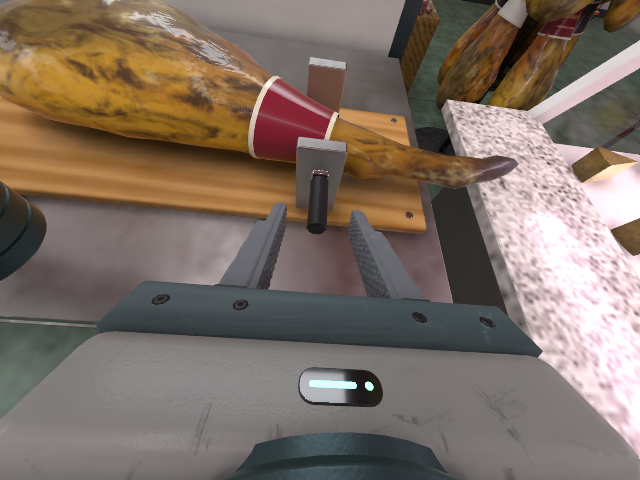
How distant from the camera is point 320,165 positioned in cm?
27.6

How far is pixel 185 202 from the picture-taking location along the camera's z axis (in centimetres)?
34.3

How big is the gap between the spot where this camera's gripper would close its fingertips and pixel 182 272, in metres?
0.228

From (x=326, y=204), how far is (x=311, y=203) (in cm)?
1.5

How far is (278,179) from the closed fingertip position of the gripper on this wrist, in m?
0.207

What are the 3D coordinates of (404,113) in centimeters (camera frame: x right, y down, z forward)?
(20.5, -30.7, 54.4)

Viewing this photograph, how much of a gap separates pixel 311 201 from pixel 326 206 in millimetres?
16

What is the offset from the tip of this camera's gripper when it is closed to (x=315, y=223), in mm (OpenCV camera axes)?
(-3, 4, 3)

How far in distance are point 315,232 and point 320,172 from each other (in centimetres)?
6.7

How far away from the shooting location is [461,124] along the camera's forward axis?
1.798 feet

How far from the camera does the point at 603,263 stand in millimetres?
398

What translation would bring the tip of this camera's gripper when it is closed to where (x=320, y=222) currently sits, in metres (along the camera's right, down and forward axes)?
(0.002, 0.003, 0.003)

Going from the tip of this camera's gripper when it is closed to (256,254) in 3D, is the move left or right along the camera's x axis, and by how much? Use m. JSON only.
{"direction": "left", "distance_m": 0.032}

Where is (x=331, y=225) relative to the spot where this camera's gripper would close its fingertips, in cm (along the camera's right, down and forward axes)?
(2.1, -0.5, 16.8)

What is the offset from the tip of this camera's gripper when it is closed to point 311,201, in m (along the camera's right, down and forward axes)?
(-0.007, -0.019, 0.017)

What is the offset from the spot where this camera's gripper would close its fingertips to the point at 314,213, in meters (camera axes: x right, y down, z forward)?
(-0.004, -0.006, 0.008)

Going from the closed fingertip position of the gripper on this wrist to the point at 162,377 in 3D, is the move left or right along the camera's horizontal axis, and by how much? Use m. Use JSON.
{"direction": "left", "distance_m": 0.032}

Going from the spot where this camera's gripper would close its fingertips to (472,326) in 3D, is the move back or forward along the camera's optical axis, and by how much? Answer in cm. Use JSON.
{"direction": "back", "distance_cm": 13.4}

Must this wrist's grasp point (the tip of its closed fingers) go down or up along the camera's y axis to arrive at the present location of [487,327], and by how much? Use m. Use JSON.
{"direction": "down", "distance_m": 0.048}

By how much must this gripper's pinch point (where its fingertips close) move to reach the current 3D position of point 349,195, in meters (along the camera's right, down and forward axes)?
(0.052, -0.057, 0.176)
